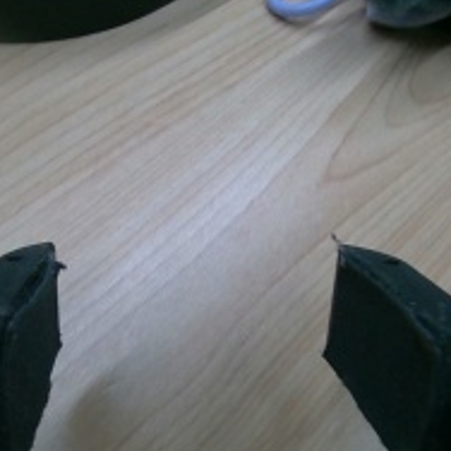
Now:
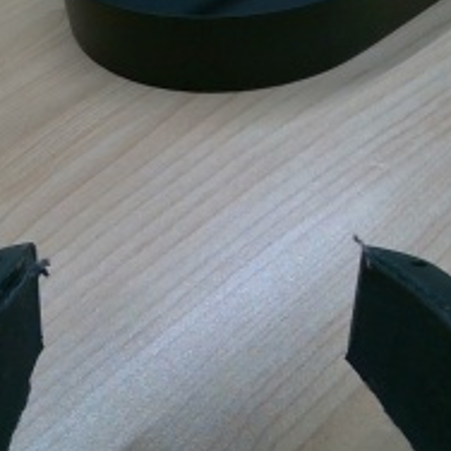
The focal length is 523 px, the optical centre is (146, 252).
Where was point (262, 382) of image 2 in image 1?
out of view
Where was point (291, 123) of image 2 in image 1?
[79, 77]
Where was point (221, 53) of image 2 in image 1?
[5, 0]
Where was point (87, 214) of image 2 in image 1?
out of view
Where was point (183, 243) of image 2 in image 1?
out of view
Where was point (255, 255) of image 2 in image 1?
[15, 213]
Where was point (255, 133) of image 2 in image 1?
[41, 86]
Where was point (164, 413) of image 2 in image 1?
out of view
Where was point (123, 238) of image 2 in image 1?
out of view
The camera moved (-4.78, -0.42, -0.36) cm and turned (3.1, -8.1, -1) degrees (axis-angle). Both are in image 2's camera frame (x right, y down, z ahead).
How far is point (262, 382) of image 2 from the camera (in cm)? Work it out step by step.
Match in image 1: out of view, so can't triangulate
Depth ≈ 13.1 cm
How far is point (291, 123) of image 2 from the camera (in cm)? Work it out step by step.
Match in image 1: (79, 77)
Lens distortion: small
Corrected for the turn = (79, 77) rotated by (-3.1, 8.1, 1) degrees = (157, 109)
Parallax in x = 157 - 291 = -134 px
Pixels from centre = 157 - 146 = 11 px
Depth = (focal length * move right - pixels from centre * move ahead) / parallax = (523 * (-4.78) - 11 * (-0.36)) / (-134) = (-2499.94 - (-3.96)) / (-134) = -2495.98 / (-134) = 18.6 cm
